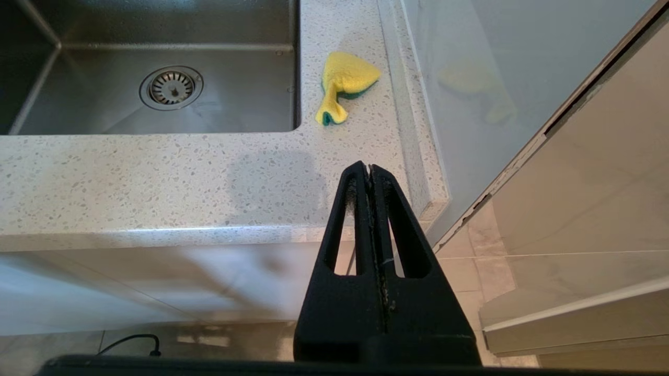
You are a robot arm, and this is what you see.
<question>Please report the distance between the lens and the spot at pixel x=526, y=143. Give it in m. Use a full sentence.</question>
<answer>The camera sees the spot at pixel x=526, y=143 at a depth of 0.174 m.</answer>
<question>what depth is the spot at pixel x=47, y=105 at
Give it in m. Use a full sentence.</question>
<answer>Seen from the camera, the spot at pixel x=47, y=105 lies at a depth of 0.597 m.</answer>
<question>Tell me how far it is between the spot at pixel x=420, y=124 and the spot at pixel x=54, y=225. Give it in m. Use a full sentence.</question>
<answer>A straight line from the spot at pixel x=420, y=124 to the spot at pixel x=54, y=225 would be 0.324 m long.</answer>
<question>Please tell me whether the spot at pixel x=54, y=225 or the spot at pixel x=417, y=45 is farther from the camera. Use a full sentence.</question>
<answer>Depth comparison of the spot at pixel x=54, y=225 and the spot at pixel x=417, y=45: the farther is the spot at pixel x=417, y=45.</answer>
<question>Are the camera and the spot at pixel x=241, y=213 separated by more than 0.6 m?</question>
<answer>no</answer>
<question>Nearer to camera: the spot at pixel x=468, y=197, or the spot at pixel x=420, y=124? Use a full sentence.</question>
<answer>Of the spot at pixel x=468, y=197 and the spot at pixel x=420, y=124, the lower depth value goes to the spot at pixel x=468, y=197.</answer>
<question>Using depth, how far is the spot at pixel x=526, y=143 from the spot at pixel x=417, y=45? Give it in m. Use a full sentence.</question>
<answer>The vector from the spot at pixel x=526, y=143 to the spot at pixel x=417, y=45 has a length of 0.205 m.</answer>
